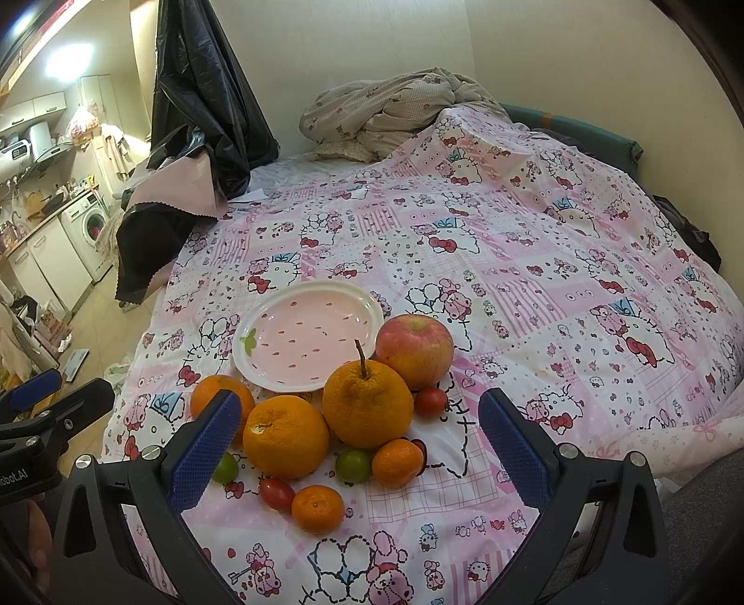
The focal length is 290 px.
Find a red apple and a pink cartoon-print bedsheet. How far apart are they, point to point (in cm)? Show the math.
Red apple: pixel (414, 345), depth ≈ 27.1 cm
Pink cartoon-print bedsheet: pixel (569, 297), depth ≈ 33.6 cm
Gap across the image ≈ 25.8 cm
Depth gap = 33.6 − 27.1 = 6.5 cm
Distance = √(gap across the image² + depth gap²) = √(25.8² + 6.5²) = 26.6 cm
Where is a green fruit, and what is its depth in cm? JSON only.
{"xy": [352, 463], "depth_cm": 22.5}
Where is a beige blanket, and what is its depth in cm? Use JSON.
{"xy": [370, 116], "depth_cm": 94.6}
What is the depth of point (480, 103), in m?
0.83
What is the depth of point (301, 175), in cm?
105.1
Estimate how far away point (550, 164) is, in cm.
54.5
